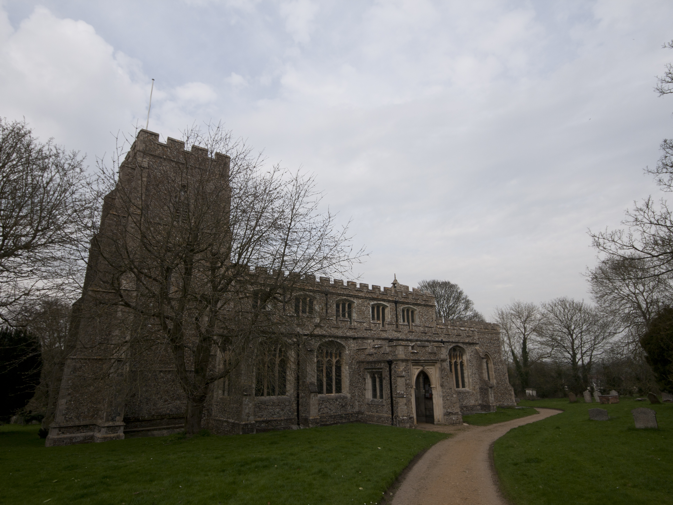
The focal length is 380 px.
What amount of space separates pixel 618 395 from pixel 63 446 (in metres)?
29.1

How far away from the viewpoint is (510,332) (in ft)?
127

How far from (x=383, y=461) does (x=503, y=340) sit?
33429 mm

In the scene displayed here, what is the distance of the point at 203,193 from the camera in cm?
984

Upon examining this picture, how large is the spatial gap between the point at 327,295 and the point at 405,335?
567cm

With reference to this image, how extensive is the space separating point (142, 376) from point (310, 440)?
618 cm

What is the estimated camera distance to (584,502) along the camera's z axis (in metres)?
6.23

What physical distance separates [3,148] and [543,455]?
1516cm

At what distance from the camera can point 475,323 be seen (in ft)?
82.8

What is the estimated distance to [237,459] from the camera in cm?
880

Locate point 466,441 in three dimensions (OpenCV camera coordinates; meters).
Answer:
(4.43, 6.45, 12.98)

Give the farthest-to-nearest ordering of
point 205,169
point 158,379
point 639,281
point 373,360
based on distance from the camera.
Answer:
point 373,360 > point 158,379 > point 205,169 > point 639,281

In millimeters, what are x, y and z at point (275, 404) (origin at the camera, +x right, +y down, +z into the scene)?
(-2506, 6263, 15520)

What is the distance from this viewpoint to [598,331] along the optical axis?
3237 cm

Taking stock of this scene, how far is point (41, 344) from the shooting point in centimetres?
1438

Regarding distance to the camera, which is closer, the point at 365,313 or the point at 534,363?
the point at 365,313

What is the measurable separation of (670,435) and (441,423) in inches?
318

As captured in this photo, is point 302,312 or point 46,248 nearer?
point 46,248

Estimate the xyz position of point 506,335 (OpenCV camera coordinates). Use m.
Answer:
(17.28, 8.39, 38.80)

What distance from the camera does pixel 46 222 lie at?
8.84 meters

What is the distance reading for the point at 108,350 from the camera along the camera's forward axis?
1211 centimetres

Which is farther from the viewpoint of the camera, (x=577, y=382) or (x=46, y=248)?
(x=577, y=382)

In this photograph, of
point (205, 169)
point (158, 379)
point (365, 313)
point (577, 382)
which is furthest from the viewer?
point (577, 382)
